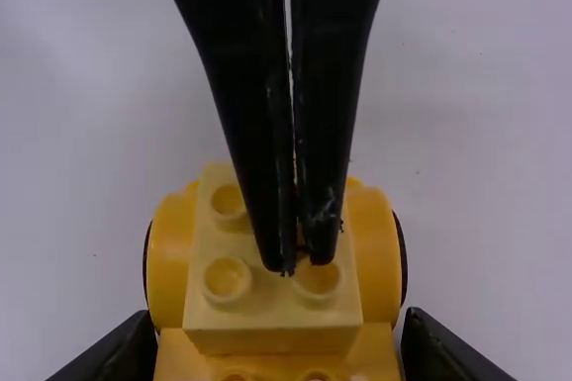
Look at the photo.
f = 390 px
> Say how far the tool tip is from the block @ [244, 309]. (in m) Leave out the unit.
0.027
